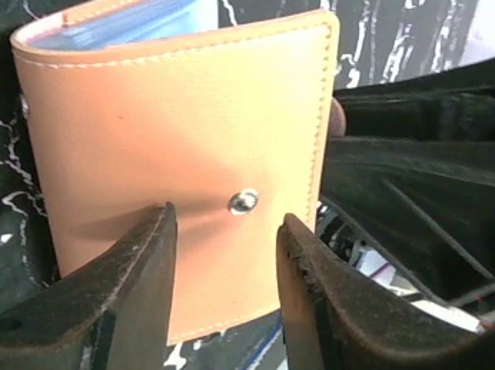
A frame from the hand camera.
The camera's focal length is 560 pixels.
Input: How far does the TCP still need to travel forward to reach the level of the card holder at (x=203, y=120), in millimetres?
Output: 12 mm
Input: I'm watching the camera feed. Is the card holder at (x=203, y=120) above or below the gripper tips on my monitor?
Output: above
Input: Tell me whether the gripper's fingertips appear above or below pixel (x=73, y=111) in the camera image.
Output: below
